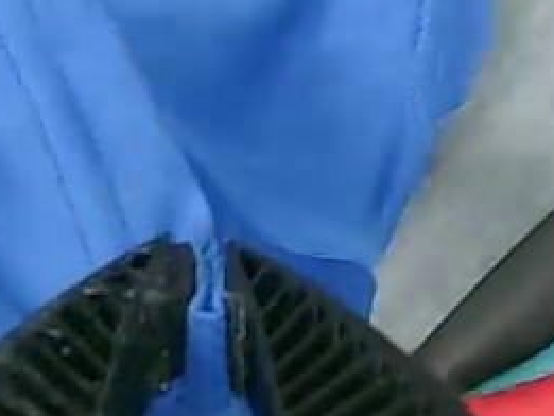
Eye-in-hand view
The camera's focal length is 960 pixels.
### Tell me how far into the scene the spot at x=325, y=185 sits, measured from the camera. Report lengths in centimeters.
26.2 centimeters

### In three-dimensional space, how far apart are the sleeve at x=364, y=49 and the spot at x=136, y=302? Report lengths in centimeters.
15.9 centimeters

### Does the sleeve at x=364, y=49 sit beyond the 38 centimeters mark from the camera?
nope

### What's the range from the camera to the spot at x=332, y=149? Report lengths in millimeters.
262 millimeters

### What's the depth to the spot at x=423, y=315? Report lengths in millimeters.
305 millimeters

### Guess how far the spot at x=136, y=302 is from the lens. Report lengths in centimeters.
11.7 centimeters

